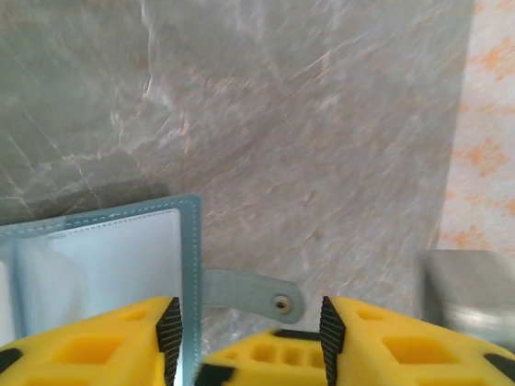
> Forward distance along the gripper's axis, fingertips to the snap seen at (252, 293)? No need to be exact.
0.07m.
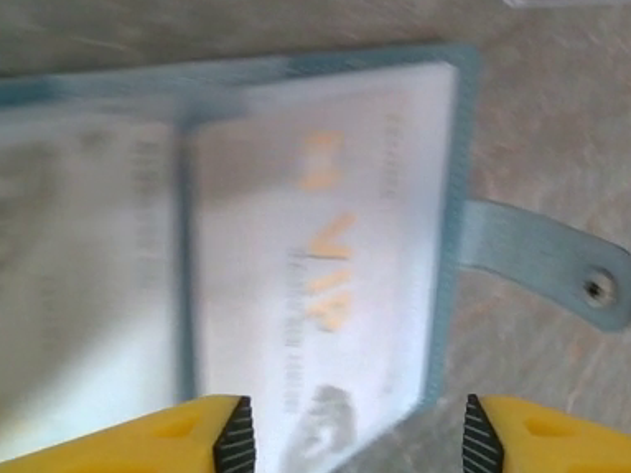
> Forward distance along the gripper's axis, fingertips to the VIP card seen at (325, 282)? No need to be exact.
0.05m.
